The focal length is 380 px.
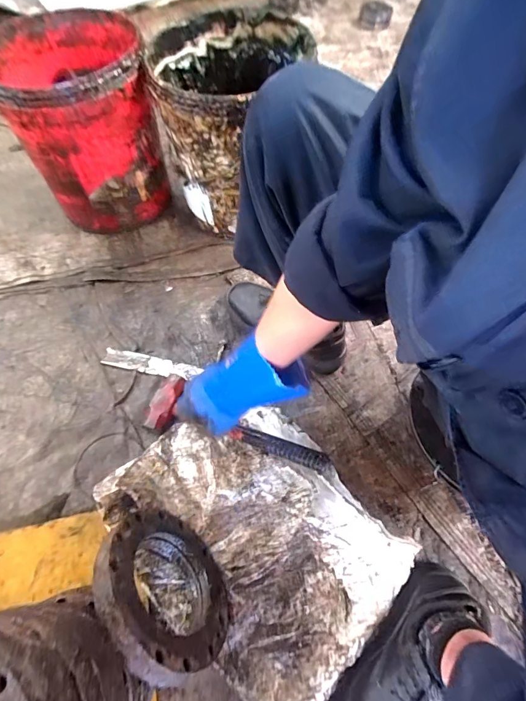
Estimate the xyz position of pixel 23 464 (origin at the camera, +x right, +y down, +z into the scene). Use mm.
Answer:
(-420, 198, 659)

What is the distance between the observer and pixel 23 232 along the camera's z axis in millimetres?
925

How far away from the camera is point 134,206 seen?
2.794ft

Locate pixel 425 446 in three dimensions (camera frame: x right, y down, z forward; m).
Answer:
(0.248, 0.146, 0.595)

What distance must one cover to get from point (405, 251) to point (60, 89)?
26.97 inches

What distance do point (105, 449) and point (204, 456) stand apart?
0.594ft

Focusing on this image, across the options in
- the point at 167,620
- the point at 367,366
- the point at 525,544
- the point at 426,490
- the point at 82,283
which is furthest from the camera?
the point at 82,283

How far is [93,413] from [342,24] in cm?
143.1

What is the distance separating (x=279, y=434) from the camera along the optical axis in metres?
0.678

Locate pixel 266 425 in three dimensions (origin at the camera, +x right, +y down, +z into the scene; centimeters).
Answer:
(0.5, 13.3, 68.8)

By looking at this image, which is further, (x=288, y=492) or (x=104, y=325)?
(x=104, y=325)

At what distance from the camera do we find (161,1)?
4.380ft

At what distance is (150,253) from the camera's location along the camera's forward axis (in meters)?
0.869

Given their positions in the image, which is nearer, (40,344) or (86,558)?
(86,558)

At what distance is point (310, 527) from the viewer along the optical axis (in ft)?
1.967

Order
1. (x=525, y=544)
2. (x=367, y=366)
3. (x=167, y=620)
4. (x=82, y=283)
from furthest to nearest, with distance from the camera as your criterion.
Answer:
1. (x=82, y=283)
2. (x=367, y=366)
3. (x=167, y=620)
4. (x=525, y=544)

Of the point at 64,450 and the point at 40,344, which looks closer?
the point at 64,450

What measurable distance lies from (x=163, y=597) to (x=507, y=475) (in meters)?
0.502

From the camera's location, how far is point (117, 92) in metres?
0.654

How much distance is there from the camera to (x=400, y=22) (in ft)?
4.129

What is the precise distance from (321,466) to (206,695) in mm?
345

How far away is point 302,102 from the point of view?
1.094ft

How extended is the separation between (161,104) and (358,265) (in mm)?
573
